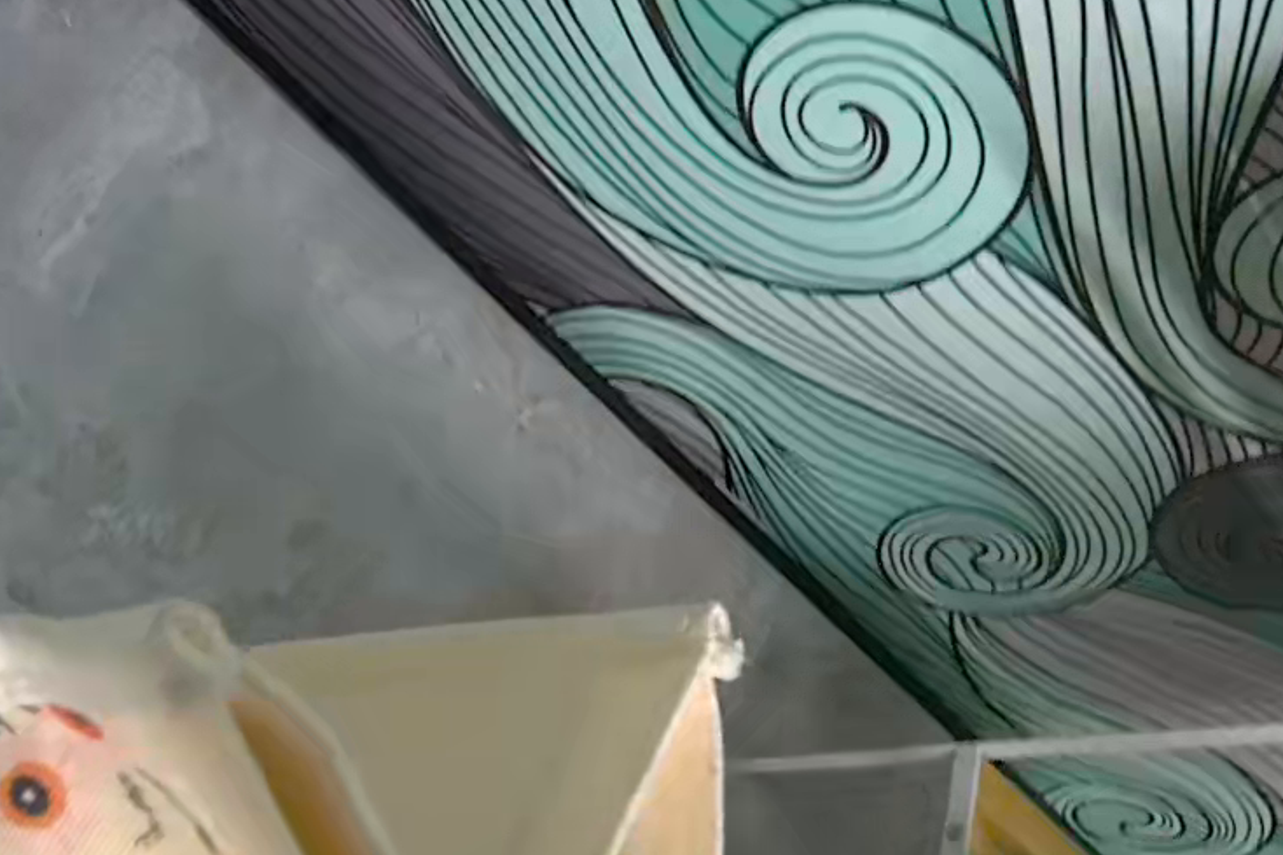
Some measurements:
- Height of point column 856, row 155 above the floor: 17.6 centimetres
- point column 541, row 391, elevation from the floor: 0.0 centimetres
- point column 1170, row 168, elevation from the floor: 27.9 centimetres
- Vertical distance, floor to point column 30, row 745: 23.1 centimetres
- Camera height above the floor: 43.0 centimetres
